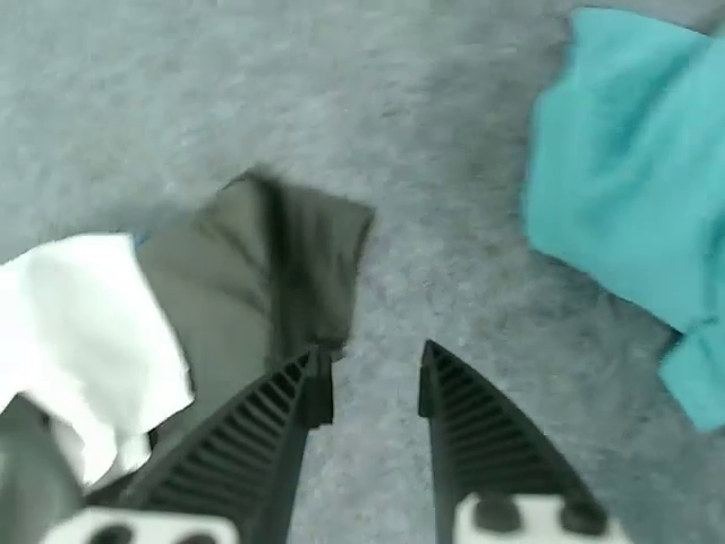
Which one is more in the foreground, the white cloth @ (79, 329) or the spot at pixel (59, 37)?
=> white cloth @ (79, 329)
Need depth of the dark olive shirt @ (262, 273) from the camera. Give it in inches. Number only.
=> 9.3
Estimate how far the dark olive shirt @ (262, 273) lies from the spot at pixel (229, 316) in the physical scene. Give it in inches. Number only.
=> 1.0
Distance of the spot at pixel (213, 355) from the lens (inches)? Number only.
=> 9.1
Tell me which of the spot at pixel (229, 316) and the spot at pixel (340, 338) is more distant from the lens.
=> spot at pixel (340, 338)
What's the depth of the spot at pixel (675, 492) in this frame (inches)? Number only.
=> 9.7
How far is the spot at pixel (630, 82) from where the picture was taken (inches)? Number only.
=> 10.0
